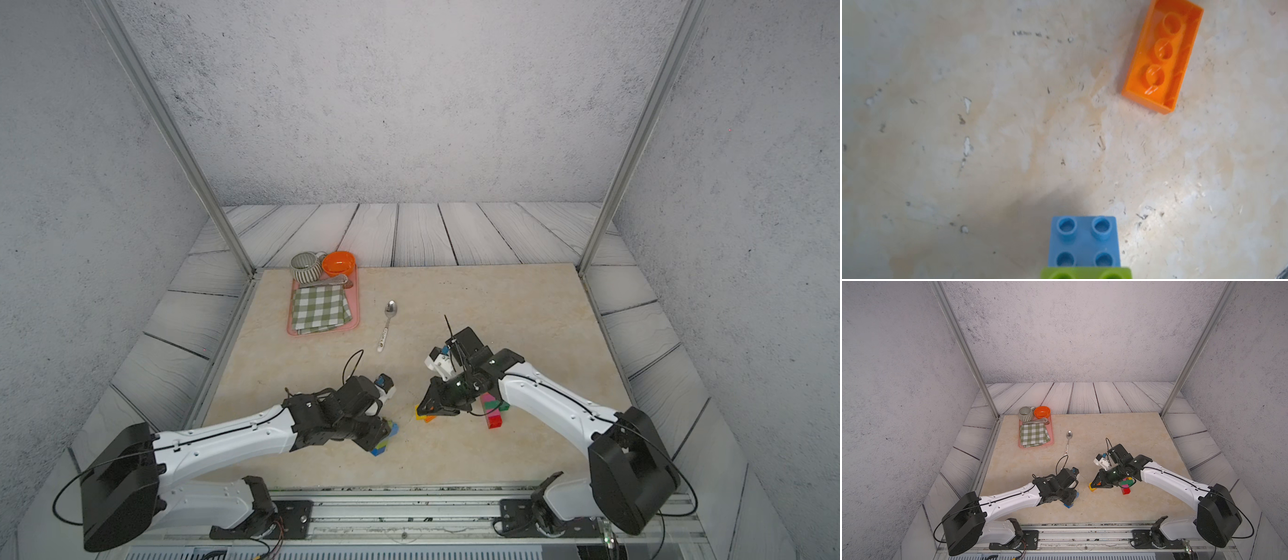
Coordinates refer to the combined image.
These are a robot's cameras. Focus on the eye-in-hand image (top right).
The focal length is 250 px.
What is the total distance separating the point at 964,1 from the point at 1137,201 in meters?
0.14

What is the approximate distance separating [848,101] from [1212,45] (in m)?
0.21

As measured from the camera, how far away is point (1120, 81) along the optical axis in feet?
0.52

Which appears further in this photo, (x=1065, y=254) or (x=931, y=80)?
(x=931, y=80)

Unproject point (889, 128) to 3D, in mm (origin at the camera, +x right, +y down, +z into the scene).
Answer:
(-90, -4, 138)

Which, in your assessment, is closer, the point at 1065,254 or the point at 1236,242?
the point at 1065,254

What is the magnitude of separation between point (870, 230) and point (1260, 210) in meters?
0.23

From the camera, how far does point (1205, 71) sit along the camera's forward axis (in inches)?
6.55

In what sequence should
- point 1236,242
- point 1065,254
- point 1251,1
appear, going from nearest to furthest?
point 1065,254
point 1236,242
point 1251,1

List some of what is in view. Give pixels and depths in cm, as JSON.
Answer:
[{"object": "tabletop", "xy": [904, 124], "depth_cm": 13.9}, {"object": "blue brick", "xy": [1082, 241], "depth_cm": 10.3}]

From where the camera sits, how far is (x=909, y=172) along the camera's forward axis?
137mm

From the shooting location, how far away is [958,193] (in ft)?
0.45

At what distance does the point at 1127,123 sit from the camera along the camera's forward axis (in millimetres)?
155

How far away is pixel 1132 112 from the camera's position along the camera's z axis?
0.513 ft

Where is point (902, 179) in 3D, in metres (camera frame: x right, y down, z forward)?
(-0.084, 0.020, 0.136)

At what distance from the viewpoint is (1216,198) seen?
15.8cm

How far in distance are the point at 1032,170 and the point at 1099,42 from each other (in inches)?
3.23

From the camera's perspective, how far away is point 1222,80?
16.7cm
